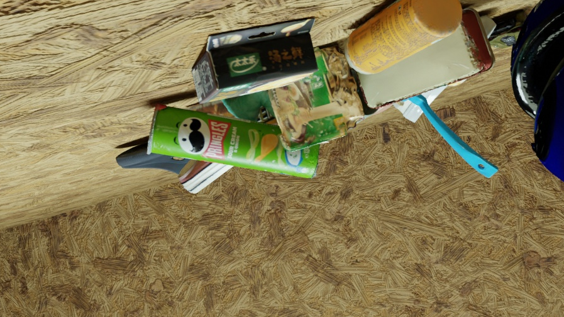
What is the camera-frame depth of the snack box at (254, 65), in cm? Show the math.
Opposite edges: (191, 71), (314, 49)
True size across the line of sight: about 13.3 cm
Apparent size = sqrt((314 - 191)^2 + (71 - 49)^2) = 125 px
Focal length: about 580 px
Distance from the camera = focal length * true size / apparent size = 580 * 13.3 / 125 = 61.7 cm
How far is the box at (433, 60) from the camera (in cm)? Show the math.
Opposite edges: (359, 85), (487, 34)
True size across the line of sight: about 17.8 cm
Apparent size = sqrt((487 - 359)^2 + (85 - 34)^2) = 138 px
Distance from the camera = focal length * true size / apparent size = 580 * 17.8 / 138 = 74.8 cm
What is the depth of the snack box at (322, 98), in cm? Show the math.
Opposite edges: (316, 49), (341, 136)
True size across the line of sight: about 12.2 cm
Apparent size = sqrt((341 - 316)^2 + (136 - 49)^2) = 91 px
Distance from the camera = focal length * true size / apparent size = 580 * 12.2 / 91 = 77.8 cm
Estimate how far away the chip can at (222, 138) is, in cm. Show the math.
Opposite edges: (150, 128), (318, 155)
True size across the line of sight: about 23.9 cm
Apparent size = sqrt((318 - 150)^2 + (155 - 128)^2) = 170 px
Distance from the camera = focal length * true size / apparent size = 580 * 23.9 / 170 = 81.5 cm
